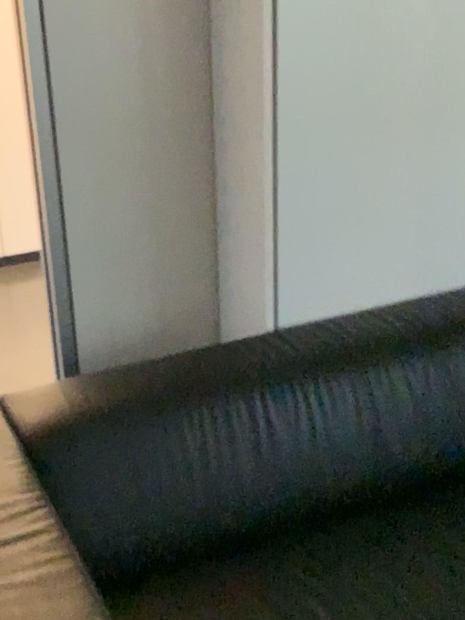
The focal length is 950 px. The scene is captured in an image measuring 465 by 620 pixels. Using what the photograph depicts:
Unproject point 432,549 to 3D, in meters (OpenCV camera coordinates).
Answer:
(0.37, 0.45, 1.80)

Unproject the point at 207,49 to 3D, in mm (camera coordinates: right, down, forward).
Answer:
(-57, -573, 2094)

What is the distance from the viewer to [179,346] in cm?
231

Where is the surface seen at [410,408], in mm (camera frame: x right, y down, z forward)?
(367, 204, 1997)

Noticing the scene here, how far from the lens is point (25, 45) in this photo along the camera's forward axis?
1.92 m

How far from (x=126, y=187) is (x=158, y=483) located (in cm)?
70

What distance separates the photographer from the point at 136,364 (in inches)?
86.9

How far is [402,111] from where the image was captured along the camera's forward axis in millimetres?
2059

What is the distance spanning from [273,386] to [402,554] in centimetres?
39

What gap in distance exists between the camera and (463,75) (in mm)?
2099

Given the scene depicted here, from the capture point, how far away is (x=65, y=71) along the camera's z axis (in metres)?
1.95

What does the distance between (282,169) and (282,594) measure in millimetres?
853

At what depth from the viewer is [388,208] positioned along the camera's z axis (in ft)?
7.00

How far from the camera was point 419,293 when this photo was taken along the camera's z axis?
225 cm

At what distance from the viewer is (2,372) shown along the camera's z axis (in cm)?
344
